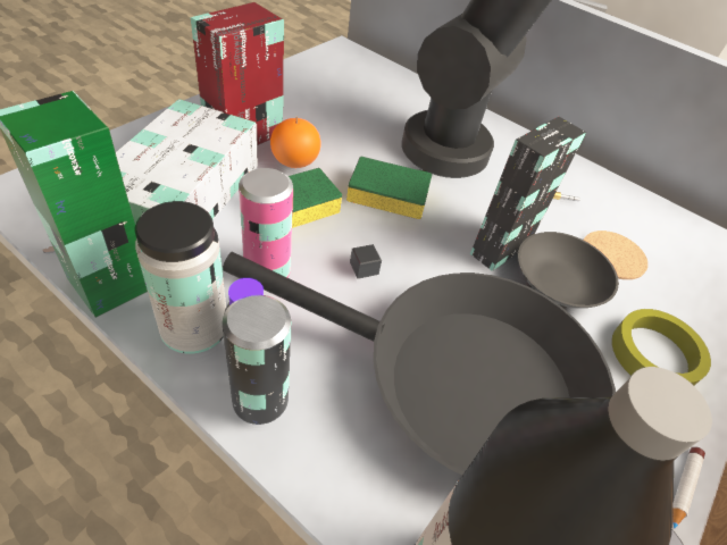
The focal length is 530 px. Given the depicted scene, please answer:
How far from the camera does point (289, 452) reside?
1.573 feet

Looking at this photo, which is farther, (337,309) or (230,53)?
(230,53)

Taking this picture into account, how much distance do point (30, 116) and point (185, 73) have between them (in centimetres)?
246.8

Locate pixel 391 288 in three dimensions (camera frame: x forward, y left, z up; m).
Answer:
(0.624, -0.033, -0.019)

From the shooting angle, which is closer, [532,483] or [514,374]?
[532,483]

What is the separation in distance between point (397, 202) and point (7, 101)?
2.369 meters

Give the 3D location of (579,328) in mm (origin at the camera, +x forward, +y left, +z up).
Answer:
(562, -230, -60)

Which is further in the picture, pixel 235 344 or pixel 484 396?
pixel 484 396

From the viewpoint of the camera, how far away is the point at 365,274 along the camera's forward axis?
0.625 metres

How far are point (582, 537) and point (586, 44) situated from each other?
782 millimetres

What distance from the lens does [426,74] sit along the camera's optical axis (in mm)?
701

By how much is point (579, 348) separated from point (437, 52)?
40.1 centimetres

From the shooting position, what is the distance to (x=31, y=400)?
4.729 feet

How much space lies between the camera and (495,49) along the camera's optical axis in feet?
2.146

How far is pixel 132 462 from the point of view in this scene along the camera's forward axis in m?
1.365

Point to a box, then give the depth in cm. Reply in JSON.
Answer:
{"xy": [241, 64], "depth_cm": 66.8}

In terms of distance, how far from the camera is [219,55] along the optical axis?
64.1 cm

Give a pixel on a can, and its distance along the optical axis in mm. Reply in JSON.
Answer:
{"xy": [267, 218], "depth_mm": 519}

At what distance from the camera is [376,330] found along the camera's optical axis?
52.8 cm
